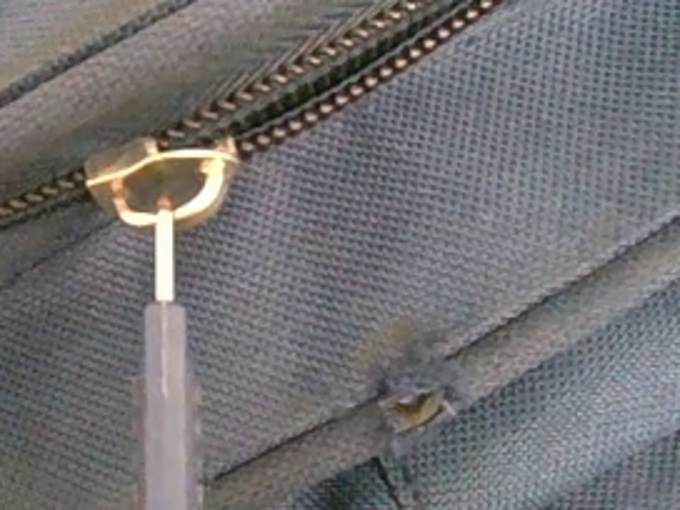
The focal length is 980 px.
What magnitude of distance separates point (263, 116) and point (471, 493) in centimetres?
5.1

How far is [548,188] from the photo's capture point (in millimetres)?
117

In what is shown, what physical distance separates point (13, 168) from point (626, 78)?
7.0 centimetres

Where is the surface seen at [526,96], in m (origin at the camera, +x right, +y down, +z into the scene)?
(0.020, -0.018, 0.115)

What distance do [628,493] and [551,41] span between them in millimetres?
58

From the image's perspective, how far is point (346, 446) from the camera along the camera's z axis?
0.372 ft

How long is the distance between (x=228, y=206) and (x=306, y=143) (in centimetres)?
1.1

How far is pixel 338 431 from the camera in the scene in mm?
113

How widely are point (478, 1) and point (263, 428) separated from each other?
0.052 meters

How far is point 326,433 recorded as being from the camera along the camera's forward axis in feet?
0.371

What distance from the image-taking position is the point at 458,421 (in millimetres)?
119

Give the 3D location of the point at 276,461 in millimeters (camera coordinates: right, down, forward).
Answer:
(-8, 24, 112)

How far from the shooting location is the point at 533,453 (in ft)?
0.396

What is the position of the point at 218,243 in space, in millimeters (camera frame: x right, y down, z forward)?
(-14, -1, 108)

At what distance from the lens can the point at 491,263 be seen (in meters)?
0.116

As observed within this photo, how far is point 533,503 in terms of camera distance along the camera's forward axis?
12.1 centimetres

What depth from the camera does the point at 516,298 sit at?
11.6 cm

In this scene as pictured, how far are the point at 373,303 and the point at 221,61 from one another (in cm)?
3.6
